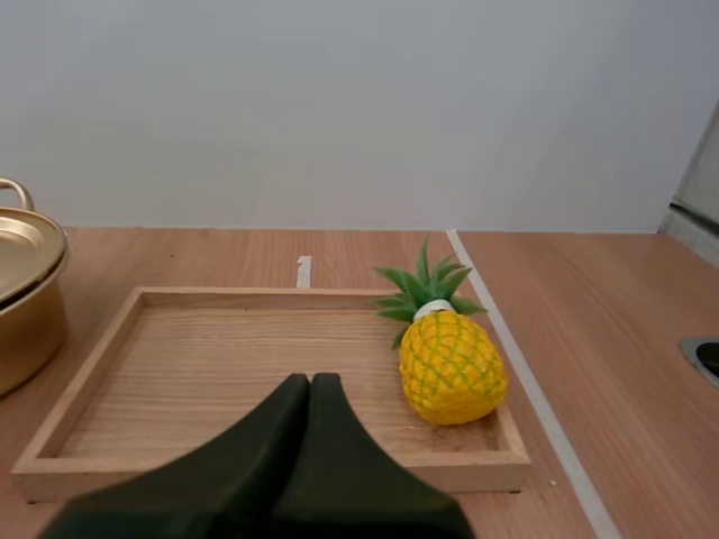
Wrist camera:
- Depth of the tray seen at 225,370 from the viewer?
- 11.6 inches
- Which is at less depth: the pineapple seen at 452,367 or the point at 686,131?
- the pineapple seen at 452,367
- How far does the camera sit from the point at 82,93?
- 15.7 inches
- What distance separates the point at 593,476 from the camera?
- 9.7 inches
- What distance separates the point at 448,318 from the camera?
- 10.3 inches
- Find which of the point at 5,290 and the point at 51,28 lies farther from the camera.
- the point at 51,28
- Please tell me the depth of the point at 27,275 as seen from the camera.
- 10.3 inches
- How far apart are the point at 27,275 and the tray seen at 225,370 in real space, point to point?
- 5.2 inches
